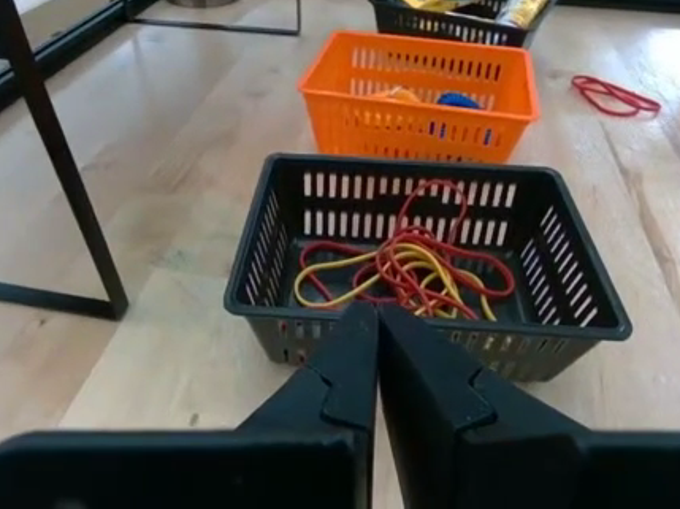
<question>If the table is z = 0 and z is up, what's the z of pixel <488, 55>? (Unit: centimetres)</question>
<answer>Roughly 5.4 centimeters.</answer>
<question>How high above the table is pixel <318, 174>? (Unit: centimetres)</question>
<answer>Roughly 4.6 centimeters.</answer>
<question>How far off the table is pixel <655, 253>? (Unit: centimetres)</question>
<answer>Roughly 0.0 centimeters.</answer>
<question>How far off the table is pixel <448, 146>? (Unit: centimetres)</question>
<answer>Roughly 3.0 centimeters.</answer>
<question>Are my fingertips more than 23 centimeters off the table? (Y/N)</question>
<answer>N.</answer>
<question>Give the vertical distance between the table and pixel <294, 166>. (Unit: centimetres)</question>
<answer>Roughly 5.3 centimeters.</answer>
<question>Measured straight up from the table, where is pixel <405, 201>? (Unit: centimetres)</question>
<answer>Roughly 3.4 centimeters.</answer>
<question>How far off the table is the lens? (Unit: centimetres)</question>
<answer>Roughly 21.4 centimeters.</answer>
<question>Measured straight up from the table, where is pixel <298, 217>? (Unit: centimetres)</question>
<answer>Roughly 2.1 centimeters.</answer>
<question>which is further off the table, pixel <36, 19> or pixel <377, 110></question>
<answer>Pixel <36, 19>.</answer>
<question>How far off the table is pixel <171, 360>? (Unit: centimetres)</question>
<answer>Roughly 0.0 centimeters.</answer>
